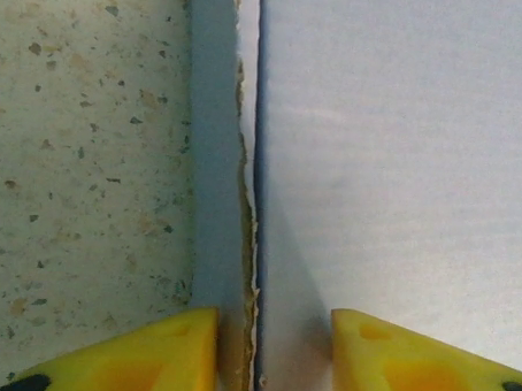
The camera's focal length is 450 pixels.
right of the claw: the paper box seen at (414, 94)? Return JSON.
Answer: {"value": true}
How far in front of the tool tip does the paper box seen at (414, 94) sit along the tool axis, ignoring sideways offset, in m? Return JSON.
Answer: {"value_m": 0.037}
